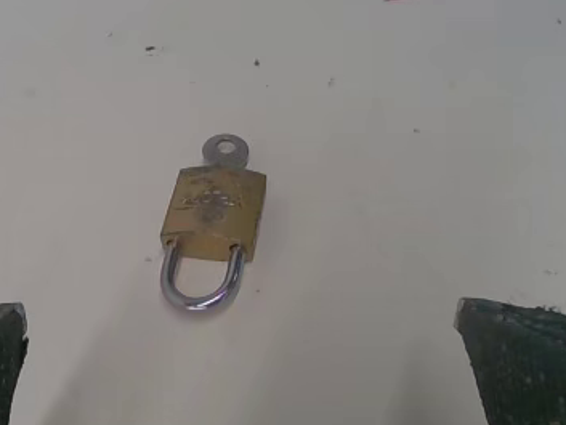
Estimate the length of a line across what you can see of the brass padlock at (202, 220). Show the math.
True size ≈ 2.2 cm
Edges: (168, 212), (255, 234)
Apparent size = √((255 - 168)² + (234 - 212)²) = 90 px
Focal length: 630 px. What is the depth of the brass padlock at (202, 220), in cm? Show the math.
Distance from the camera = focal length · true size / apparent size = 630 · 2.2 / 90 = 15.4 cm
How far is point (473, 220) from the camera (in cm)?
14.7
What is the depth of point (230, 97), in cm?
18.5
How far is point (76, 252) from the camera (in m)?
0.16
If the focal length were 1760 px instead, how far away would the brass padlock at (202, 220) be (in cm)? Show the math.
Distance from the camera = focal length · true size / apparent size = 1760 · 2.2 / 90 = 43.0 cm
